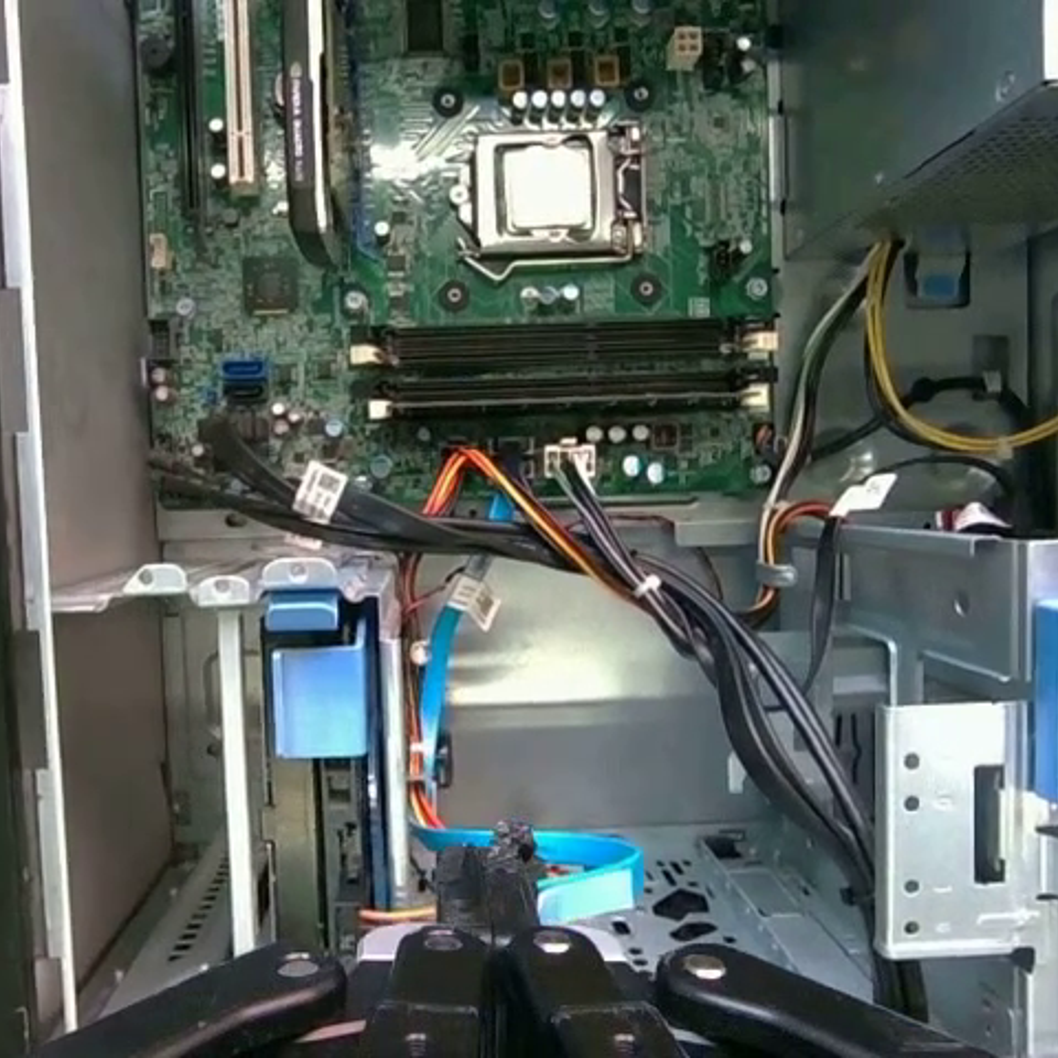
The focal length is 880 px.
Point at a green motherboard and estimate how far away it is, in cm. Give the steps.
Pixel: (527, 276)
Endpoints: (148, 251), (770, 251)
Apparent size = 770 - 148 = 622 px
Real size ≈ 24.1 cm
Depth = focal length * real size / apparent size = 880 * 24.1 / 622 = 34.1 cm
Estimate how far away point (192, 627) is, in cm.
36.1
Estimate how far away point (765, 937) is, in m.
0.282
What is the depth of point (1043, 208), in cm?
29.2
